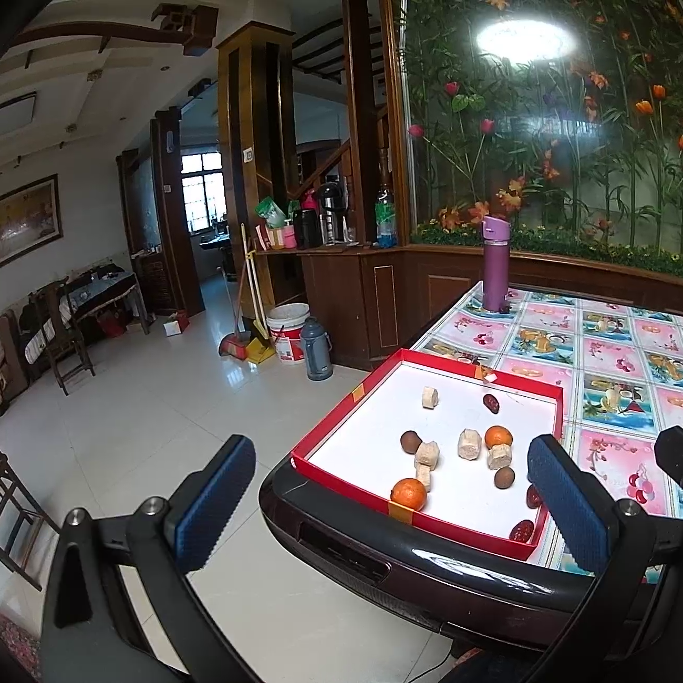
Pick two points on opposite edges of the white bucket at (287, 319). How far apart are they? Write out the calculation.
Physical size: about 39.8 cm
Edges: (287, 304), (287, 363)
Size in the image = 363 - 304 = 59 px
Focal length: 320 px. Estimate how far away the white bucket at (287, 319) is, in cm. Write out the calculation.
Depth = focal length * physical size / size in the image = 320 * 39.8 / 59 = 215.9 cm
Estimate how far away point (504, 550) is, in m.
0.226
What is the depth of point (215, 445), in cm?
138.2
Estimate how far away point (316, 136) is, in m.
4.507
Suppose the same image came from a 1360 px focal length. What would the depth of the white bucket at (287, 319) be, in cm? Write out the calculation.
Depth = focal length * physical size / size in the image = 1360 * 39.8 / 59 = 917.4 cm
